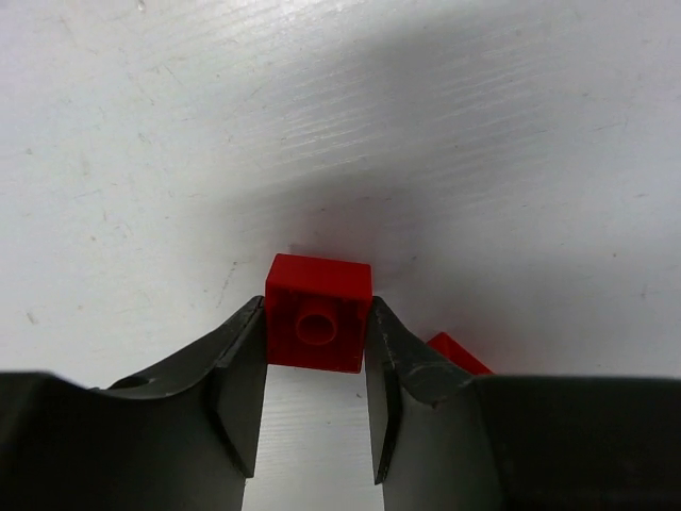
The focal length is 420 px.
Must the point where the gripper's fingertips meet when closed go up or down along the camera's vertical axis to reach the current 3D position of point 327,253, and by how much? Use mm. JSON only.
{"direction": "up", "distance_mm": 19}

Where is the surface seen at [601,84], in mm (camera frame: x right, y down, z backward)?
(73, -47, -112)

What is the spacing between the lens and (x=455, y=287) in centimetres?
14.9

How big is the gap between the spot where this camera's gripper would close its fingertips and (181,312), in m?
0.058

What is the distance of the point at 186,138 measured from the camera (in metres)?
0.130

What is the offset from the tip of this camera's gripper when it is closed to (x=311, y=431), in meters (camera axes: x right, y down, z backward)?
(-0.005, 0.065, -0.048)

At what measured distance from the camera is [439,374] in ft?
0.258

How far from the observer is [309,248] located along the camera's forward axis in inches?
5.76

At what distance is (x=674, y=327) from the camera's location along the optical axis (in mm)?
148

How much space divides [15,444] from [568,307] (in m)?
0.159

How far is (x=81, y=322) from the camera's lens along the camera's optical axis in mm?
175

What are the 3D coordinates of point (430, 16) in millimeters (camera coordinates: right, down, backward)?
(25, -63, -108)

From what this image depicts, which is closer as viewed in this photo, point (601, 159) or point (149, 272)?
point (601, 159)

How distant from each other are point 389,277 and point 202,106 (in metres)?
0.083

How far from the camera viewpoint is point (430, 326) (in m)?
0.159

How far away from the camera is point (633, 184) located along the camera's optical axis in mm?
124

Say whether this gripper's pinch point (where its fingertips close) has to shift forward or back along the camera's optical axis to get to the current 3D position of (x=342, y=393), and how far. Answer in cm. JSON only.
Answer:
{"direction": "forward", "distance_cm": 3.2}

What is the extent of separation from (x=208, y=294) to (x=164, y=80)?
0.077m

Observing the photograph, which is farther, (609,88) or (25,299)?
(25,299)

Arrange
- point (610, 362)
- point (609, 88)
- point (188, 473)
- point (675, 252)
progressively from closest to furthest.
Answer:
point (188, 473)
point (609, 88)
point (675, 252)
point (610, 362)

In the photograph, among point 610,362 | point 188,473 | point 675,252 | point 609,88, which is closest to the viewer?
point 188,473

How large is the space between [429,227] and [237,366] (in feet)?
0.253

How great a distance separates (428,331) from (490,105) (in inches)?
3.27

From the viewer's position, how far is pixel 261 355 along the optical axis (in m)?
0.125

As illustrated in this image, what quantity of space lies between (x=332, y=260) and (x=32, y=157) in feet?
0.350

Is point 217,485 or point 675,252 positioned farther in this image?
point 675,252

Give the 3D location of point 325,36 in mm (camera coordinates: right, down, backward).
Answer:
(-2, -60, -112)
